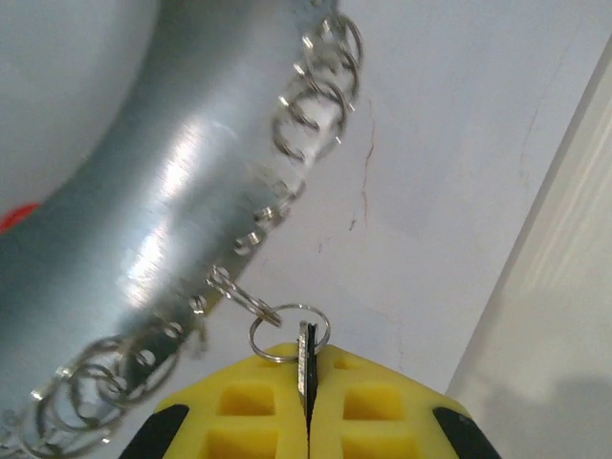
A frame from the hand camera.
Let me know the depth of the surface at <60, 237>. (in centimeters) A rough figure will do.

Around 12cm.

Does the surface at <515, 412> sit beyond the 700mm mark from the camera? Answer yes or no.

No

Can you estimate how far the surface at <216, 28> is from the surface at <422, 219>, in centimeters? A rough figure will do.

About 17cm.

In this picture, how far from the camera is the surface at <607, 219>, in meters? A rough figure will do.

The depth is 0.33m.

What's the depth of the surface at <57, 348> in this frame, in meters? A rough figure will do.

Roughly 0.12m.

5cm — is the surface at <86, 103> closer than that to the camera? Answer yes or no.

No

